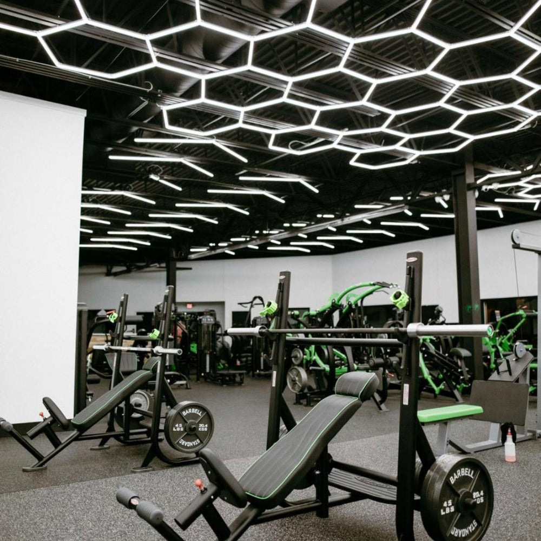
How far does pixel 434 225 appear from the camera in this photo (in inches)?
605

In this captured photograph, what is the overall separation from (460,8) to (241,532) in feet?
19.5

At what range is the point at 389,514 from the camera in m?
3.00

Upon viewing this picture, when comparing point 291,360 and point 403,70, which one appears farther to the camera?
point 291,360

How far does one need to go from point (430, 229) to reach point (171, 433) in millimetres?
13809

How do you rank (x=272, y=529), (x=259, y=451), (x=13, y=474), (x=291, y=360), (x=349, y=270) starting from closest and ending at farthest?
(x=272, y=529), (x=13, y=474), (x=259, y=451), (x=291, y=360), (x=349, y=270)

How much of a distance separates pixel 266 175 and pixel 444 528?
9.20 m

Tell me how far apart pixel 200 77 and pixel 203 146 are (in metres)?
3.93

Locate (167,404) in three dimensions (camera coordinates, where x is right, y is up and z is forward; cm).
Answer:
(-91, -119, 454)

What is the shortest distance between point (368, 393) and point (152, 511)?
128 centimetres

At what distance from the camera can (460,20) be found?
6121 mm

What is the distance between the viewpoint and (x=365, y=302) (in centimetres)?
1872

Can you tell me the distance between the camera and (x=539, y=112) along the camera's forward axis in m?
7.23

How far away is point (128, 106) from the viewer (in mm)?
7340

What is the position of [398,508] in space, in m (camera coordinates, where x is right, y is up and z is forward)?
(0.60, -1.11, 2.40)

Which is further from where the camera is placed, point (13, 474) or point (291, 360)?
point (291, 360)

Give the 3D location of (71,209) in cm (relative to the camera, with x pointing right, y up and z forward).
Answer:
(-242, 75, 623)

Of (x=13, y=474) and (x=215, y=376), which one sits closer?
(x=13, y=474)

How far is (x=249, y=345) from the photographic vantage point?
14055mm

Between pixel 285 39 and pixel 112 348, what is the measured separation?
4.33 metres

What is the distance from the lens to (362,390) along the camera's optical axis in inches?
106

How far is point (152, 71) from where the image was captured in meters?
6.53

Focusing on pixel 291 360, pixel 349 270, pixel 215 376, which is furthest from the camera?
pixel 349 270
